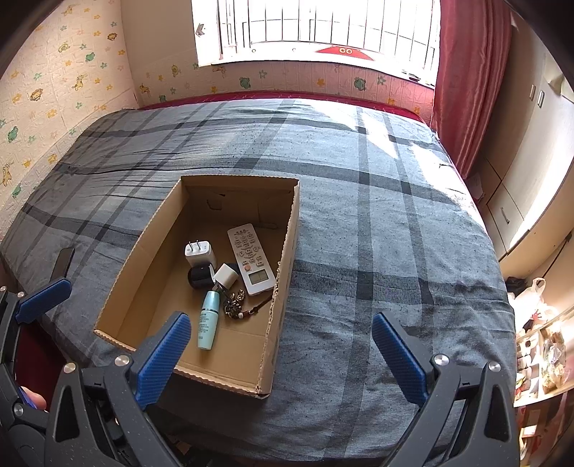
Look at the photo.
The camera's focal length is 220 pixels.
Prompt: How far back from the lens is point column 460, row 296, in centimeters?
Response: 30.3 cm.

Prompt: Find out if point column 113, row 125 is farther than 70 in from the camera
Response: No.

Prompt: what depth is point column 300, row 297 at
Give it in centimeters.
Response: 33.3 cm.

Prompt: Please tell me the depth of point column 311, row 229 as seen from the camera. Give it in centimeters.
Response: 41.4 cm.

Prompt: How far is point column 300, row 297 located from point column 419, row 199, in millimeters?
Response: 392 mm.

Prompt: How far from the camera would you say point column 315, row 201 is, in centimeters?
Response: 45.9 cm.

